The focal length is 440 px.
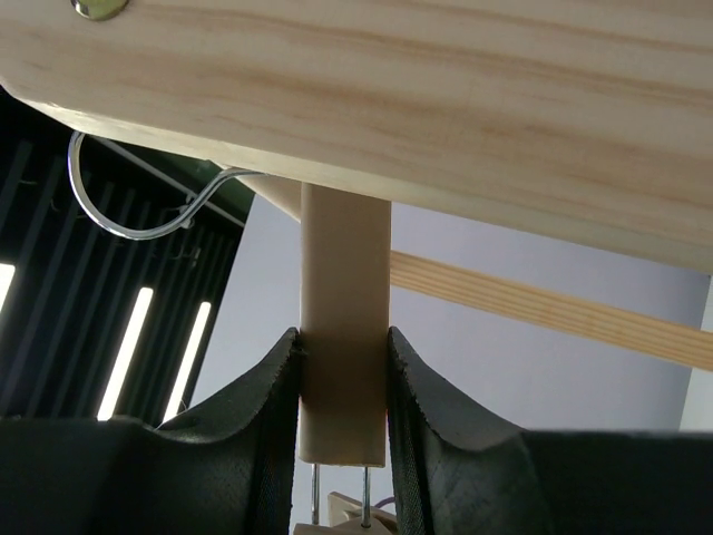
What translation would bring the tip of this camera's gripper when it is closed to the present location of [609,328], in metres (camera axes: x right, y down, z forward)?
(0.316, 0.050, 0.385)

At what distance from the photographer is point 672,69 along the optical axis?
6.7cm

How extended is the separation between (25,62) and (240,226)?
10.094 ft

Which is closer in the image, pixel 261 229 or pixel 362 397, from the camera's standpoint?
pixel 362 397

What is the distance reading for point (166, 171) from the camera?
2.16 m

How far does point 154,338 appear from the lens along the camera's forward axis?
8.892ft

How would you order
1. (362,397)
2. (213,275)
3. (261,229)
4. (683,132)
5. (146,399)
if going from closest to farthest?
(683,132)
(362,397)
(261,229)
(146,399)
(213,275)

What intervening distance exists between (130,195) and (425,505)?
2439 millimetres

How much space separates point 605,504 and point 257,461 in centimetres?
5.3

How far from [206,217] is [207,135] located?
2.92 metres

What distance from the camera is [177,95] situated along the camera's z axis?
3.19 inches

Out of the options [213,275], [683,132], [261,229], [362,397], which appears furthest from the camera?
[213,275]

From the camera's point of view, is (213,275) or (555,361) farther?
(213,275)

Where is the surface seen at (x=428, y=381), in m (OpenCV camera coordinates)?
(0.016, 0.024, 0.094)

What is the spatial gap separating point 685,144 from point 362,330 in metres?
0.09

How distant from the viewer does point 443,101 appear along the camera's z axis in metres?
0.07

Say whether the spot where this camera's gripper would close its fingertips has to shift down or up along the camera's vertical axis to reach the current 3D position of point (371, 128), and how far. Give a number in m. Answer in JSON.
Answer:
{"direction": "up", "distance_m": 0.045}

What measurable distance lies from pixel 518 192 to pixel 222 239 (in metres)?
3.20

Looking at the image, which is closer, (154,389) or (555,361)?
(555,361)

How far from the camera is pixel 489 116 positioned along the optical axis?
0.07 metres

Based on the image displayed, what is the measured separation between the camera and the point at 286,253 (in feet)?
3.17

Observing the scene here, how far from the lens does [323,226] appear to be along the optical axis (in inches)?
5.14

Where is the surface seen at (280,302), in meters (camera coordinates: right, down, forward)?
(-0.167, 0.069, 0.959)

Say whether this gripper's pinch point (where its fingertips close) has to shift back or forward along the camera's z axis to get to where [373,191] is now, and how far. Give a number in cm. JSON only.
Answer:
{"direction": "back", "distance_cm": 6.2}

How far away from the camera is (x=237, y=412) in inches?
3.01

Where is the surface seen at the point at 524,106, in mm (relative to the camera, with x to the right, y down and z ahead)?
(27, -27, 70)

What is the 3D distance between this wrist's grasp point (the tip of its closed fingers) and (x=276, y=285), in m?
0.83
